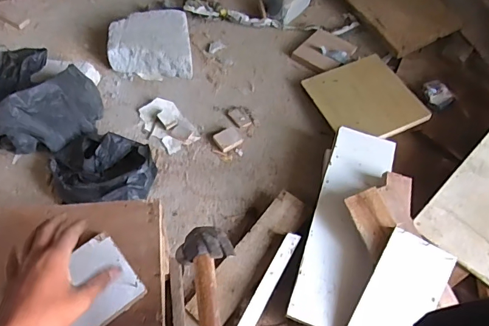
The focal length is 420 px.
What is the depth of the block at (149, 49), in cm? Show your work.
Endpoints: (106, 44), (190, 44)
Actual span ~ 20.9 cm
Apparent span = 190 - 106 = 84 px
Distance from the camera = focal length * actual span / apparent span = 420 * 20.9 / 84 = 104.5 cm
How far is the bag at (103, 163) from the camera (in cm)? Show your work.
Endpoints: (49, 170), (155, 163)
Actual span ~ 21.7 cm
Apparent span = sqrt((155 - 49)**2 + (170 - 163)**2) = 106 px
Distance from the camera = focal length * actual span / apparent span = 420 * 21.7 / 106 = 86.0 cm
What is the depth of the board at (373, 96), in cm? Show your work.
Endpoints: (301, 81), (430, 116)
Actual span ~ 30.6 cm
Apparent span = sqrt((430 - 301)**2 + (116 - 81)**2) = 134 px
Distance from the camera = focal length * actual span / apparent span = 420 * 30.6 / 134 = 95.9 cm
